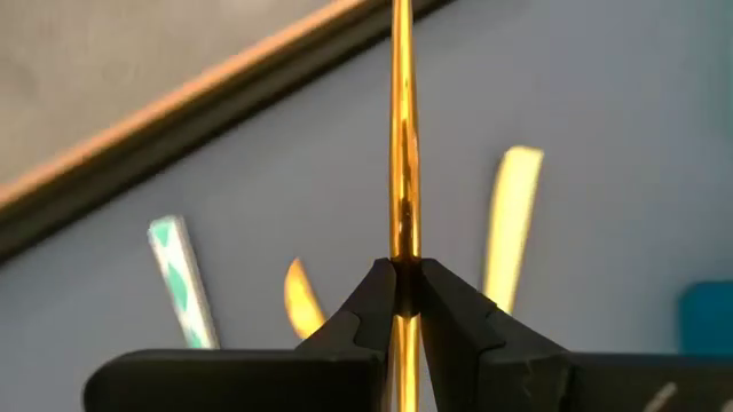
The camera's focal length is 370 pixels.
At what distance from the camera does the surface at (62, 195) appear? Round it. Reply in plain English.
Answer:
Depth: 18 cm.
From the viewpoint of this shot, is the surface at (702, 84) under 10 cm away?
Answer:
no
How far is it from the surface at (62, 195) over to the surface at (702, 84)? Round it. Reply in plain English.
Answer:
About 37 cm, straight-line.
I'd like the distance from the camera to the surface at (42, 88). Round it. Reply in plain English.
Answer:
About 20 cm from the camera.
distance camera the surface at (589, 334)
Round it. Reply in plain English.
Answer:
The surface at (589, 334) sits about 21 cm away.
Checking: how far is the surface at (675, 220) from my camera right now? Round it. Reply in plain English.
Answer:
About 22 cm from the camera.
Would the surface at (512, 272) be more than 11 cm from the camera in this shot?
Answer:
yes
